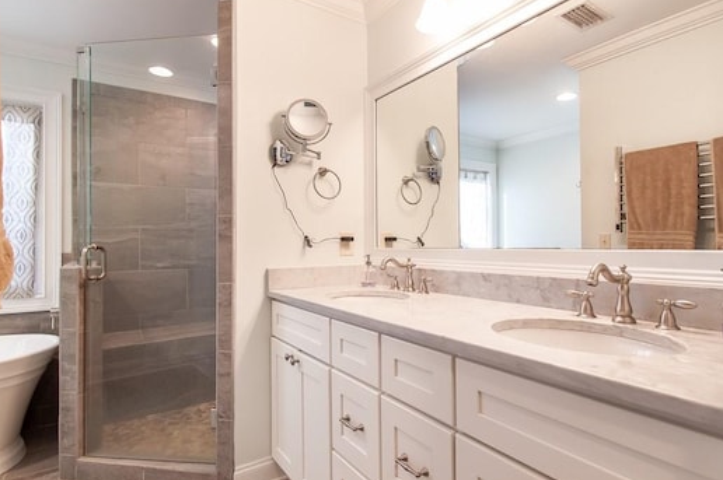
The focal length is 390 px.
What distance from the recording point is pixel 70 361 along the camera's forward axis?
6.23ft

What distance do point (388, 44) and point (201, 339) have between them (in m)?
1.82

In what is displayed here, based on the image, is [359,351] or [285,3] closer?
[359,351]

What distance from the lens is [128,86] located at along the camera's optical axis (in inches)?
86.5

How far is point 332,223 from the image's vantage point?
2.02 m

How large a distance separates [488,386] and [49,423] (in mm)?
2772

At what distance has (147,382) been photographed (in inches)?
85.1

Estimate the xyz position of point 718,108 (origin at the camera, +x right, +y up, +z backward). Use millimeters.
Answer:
(891, 329, -922)

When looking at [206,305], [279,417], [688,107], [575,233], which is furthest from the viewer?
[206,305]

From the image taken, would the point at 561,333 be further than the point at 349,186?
No

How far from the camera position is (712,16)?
928mm

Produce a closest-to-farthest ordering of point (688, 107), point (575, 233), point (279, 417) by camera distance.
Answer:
1. point (688, 107)
2. point (575, 233)
3. point (279, 417)

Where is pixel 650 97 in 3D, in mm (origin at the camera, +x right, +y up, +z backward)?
(816, 402, -1050)

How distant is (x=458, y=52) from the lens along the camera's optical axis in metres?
1.63

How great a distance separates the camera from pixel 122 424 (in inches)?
80.3

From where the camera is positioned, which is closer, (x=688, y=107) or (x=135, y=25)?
(x=688, y=107)

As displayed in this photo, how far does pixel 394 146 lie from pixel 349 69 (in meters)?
0.50

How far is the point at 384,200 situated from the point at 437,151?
1.29 feet

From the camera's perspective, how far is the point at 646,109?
1.06 metres

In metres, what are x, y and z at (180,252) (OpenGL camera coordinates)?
(-1.00, -0.07, -2.21)

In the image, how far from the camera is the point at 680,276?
3.17 feet

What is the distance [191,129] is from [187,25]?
73 cm

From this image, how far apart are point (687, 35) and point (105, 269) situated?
8.24ft
